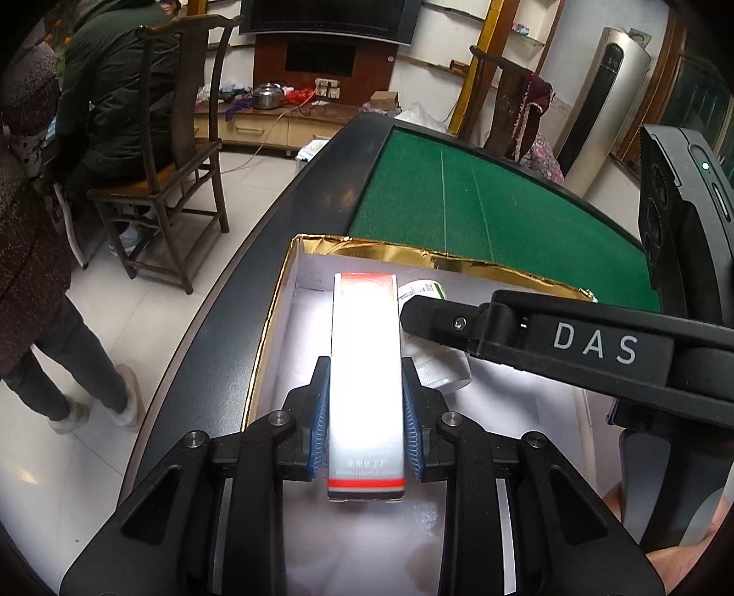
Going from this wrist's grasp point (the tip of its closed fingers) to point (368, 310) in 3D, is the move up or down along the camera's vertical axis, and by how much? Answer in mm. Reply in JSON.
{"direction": "up", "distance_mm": 30}

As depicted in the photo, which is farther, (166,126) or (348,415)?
(166,126)

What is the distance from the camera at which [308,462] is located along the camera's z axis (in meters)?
0.067

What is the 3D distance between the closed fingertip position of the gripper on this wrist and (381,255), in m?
0.075

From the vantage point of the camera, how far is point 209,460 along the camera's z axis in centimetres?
6.2

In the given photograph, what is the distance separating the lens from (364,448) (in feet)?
0.279

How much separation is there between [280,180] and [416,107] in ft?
3.151

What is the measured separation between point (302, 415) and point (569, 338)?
0.265ft

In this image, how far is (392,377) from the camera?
0.099m

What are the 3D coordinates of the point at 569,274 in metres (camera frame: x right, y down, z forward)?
(0.258, -0.030, 0.284)

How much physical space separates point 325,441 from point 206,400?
0.090 meters

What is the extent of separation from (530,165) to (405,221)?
1417 millimetres

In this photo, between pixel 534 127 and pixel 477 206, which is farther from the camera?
pixel 534 127

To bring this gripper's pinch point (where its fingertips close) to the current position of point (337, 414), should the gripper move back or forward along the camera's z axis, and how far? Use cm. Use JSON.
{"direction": "back", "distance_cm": 3.9}

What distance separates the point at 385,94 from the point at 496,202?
5.570ft

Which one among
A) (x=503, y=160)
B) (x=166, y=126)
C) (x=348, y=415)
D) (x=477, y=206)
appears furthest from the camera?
(x=166, y=126)

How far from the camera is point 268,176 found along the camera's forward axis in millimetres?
1541

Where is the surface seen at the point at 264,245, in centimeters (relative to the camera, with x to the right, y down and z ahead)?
(-7.8, -4.2, 21.1)

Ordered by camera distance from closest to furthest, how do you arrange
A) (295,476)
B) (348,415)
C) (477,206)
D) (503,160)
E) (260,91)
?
(295,476)
(348,415)
(477,206)
(503,160)
(260,91)

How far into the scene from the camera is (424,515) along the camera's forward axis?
118 millimetres

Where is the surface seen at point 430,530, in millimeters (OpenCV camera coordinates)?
(36, 127, 112)

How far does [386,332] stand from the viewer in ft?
0.357

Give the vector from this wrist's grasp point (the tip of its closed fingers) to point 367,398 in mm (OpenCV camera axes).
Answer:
(2, 0, -36)

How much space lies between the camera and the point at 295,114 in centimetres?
150.9

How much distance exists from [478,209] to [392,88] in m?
1.839

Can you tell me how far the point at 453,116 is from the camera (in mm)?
1595

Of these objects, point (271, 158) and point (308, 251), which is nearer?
point (308, 251)
